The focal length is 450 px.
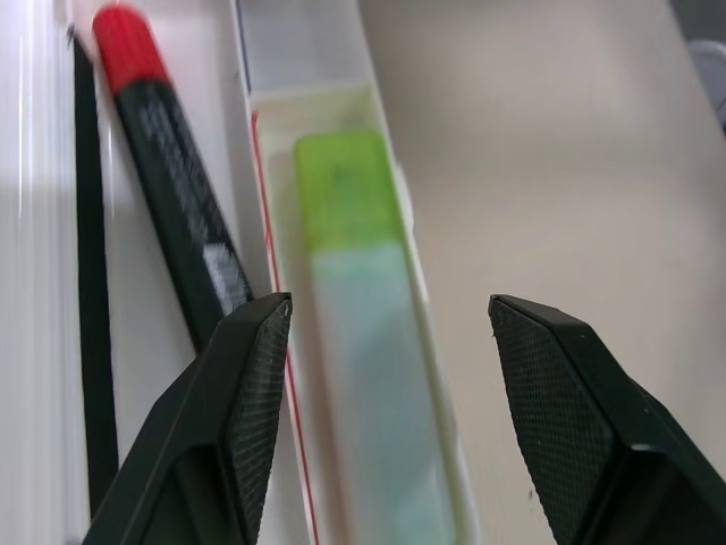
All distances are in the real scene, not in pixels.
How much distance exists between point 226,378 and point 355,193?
0.071m

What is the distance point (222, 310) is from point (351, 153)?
56mm

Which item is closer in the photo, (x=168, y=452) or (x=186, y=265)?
(x=168, y=452)

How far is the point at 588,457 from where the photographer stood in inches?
2.48

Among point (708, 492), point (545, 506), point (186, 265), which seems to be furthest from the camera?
point (186, 265)

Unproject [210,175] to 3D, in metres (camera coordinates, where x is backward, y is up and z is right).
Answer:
(-0.147, 0.033, -0.050)

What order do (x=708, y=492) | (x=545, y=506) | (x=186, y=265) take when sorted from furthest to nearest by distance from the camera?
(x=186, y=265) > (x=545, y=506) > (x=708, y=492)

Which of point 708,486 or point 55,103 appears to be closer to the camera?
point 708,486

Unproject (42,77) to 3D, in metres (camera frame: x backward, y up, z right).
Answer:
(-0.142, 0.064, -0.103)

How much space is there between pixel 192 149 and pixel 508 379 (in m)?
0.110

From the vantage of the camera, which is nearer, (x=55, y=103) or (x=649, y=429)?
(x=649, y=429)

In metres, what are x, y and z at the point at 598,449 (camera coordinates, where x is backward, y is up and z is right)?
(-0.061, -0.024, 0.032)

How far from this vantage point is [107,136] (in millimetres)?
142

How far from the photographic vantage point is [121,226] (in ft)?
0.444

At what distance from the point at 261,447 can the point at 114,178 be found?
108 millimetres

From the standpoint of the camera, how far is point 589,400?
62mm

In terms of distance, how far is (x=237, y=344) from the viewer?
0.238 feet

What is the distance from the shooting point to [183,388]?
0.069 metres

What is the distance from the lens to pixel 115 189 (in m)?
0.138

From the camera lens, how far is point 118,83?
0.439 ft

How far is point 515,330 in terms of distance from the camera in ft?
0.301

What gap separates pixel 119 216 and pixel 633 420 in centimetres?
14.0

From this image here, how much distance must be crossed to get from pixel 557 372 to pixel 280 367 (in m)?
0.049
